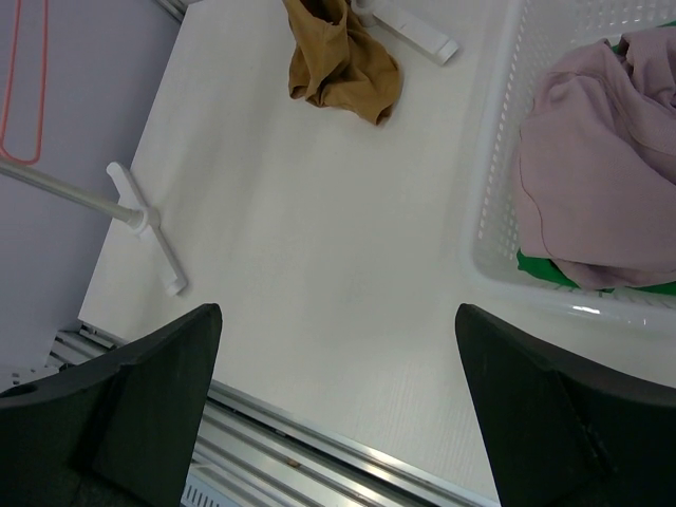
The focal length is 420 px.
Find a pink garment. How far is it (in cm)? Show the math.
Pixel: (595, 173)
Edges: (594, 44), (594, 288)
Size in the image = 288 - 44 = 244 px
True size ≈ 18.5 cm
Distance = focal length × true size / size in the image = 420 × 18.5 / 244 = 31.8 cm
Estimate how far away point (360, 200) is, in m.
0.542
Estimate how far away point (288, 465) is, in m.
0.496
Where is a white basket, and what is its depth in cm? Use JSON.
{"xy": [543, 29], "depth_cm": 41.4}
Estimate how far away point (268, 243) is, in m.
0.601
